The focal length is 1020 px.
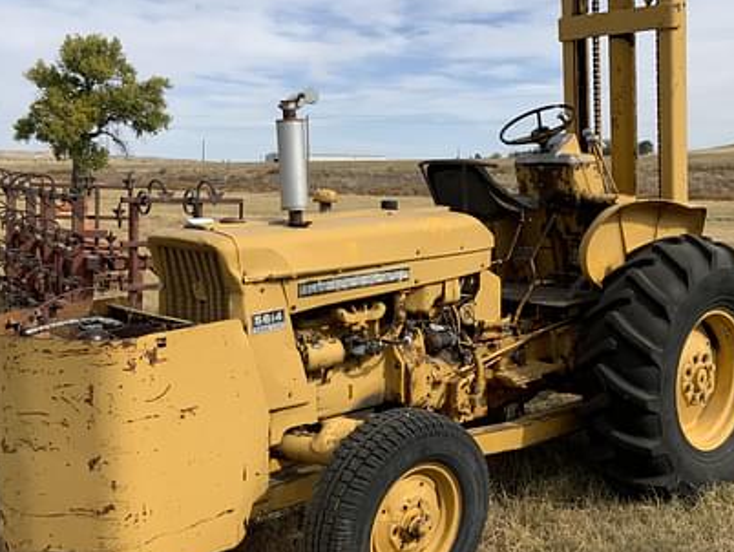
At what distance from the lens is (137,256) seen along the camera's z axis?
992 cm

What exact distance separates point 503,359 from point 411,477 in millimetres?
1251

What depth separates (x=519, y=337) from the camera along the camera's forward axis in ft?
16.5

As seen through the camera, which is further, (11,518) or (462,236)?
(462,236)

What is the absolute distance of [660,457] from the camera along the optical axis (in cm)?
473

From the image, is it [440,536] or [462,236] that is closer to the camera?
[440,536]

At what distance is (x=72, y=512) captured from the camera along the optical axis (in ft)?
11.3

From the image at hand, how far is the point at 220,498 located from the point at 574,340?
225 cm

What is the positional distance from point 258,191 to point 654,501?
45.5m

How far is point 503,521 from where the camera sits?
4653 millimetres

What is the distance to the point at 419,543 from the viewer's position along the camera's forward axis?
12.9ft

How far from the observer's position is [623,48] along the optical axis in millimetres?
5907

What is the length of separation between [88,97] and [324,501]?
3588cm

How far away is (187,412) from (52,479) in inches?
19.4

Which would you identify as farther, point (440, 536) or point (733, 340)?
point (733, 340)

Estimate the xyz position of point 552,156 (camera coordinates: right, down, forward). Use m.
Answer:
(0.95, -0.61, 5.19)

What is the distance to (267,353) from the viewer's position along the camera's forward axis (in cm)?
391

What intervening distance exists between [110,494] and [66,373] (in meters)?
0.42

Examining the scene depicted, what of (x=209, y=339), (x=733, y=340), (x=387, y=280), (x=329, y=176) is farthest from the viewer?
(x=329, y=176)

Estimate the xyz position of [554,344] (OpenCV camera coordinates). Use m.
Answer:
(0.96, 0.35, 5.20)

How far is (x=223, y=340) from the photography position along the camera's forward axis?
3.65 meters

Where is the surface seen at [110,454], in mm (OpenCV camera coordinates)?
(-840, 583, 3397)

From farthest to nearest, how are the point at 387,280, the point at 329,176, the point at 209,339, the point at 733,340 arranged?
the point at 329,176
the point at 733,340
the point at 387,280
the point at 209,339
